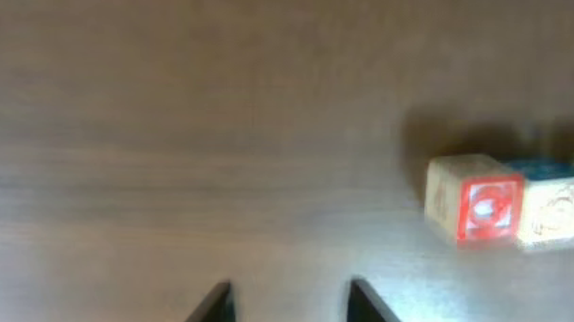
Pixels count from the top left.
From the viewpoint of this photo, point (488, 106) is 217 mm away.
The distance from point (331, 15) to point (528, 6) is 97 mm.
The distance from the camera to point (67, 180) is 197 mm.
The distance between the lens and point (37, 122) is 188 mm.
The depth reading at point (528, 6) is 206 mm.
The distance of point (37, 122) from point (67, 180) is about 28 mm.
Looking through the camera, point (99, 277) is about 212 mm away.
